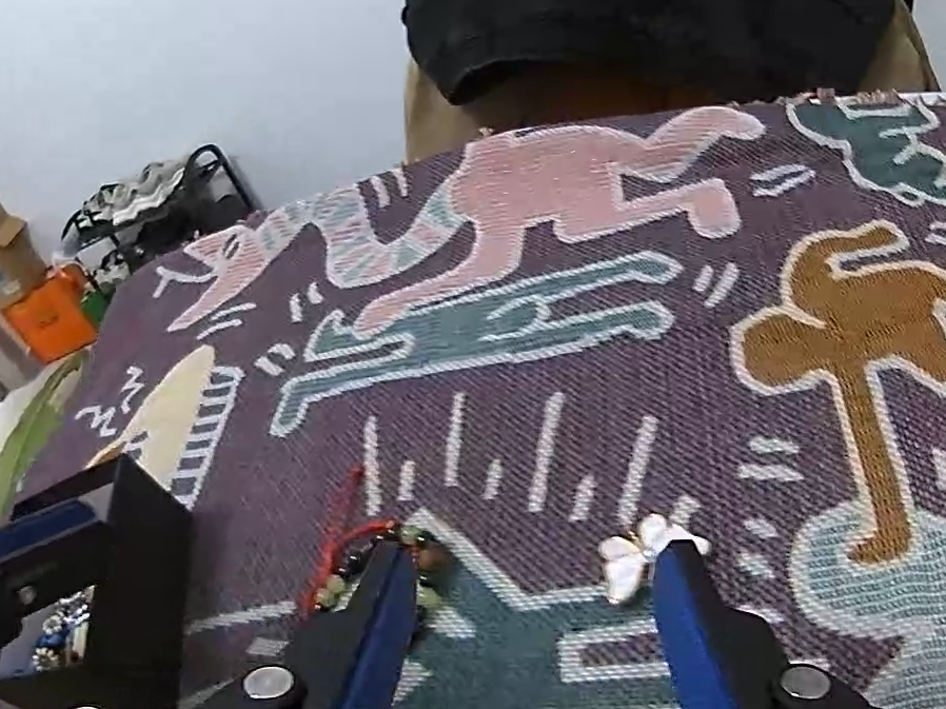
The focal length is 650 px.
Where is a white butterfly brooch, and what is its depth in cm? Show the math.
Position in the image: (628, 555)
Edge pixels: (604, 578), (684, 529)
Size in pixels = √((684 - 604)² + (578 - 529)²) = 94 px
Real size ≈ 3.5 cm
Depth = focal length · real size / size in pixels = 650 · 3.5 / 94 = 24.2 cm
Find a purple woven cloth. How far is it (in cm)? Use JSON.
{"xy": [552, 337], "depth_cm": 32.6}
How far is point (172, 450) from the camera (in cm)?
36.4
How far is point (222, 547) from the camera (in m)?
0.30
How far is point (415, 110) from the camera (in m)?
0.60
